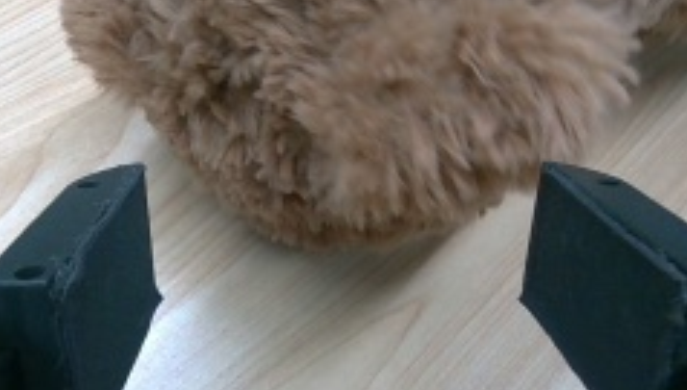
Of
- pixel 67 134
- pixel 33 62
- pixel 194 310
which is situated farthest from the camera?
pixel 33 62

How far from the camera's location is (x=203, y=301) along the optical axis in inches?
7.15

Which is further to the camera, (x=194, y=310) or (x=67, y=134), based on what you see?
(x=67, y=134)

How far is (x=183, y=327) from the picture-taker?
0.577ft

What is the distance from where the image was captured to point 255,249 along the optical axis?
0.193 m

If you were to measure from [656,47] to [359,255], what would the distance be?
0.531ft

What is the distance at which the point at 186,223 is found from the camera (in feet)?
0.649

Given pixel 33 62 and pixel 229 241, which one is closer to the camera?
pixel 229 241

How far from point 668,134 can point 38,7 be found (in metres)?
0.254

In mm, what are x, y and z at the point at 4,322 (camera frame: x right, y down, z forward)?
(-41, 15, 72)

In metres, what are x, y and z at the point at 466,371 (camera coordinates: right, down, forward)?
(0.034, 0.049, 0.175)

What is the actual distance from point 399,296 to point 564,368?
50 mm

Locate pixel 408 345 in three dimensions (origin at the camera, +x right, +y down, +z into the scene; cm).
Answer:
(1.8, 4.3, 17.8)

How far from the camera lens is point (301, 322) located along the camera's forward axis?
0.180 m

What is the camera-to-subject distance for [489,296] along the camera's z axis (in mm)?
190

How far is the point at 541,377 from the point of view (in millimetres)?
175

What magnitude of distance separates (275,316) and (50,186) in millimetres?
89

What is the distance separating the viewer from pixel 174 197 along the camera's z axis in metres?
0.204

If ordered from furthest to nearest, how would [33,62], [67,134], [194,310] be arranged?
[33,62]
[67,134]
[194,310]

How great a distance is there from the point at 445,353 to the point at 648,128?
0.124 metres

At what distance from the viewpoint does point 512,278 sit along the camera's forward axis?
19.4 cm
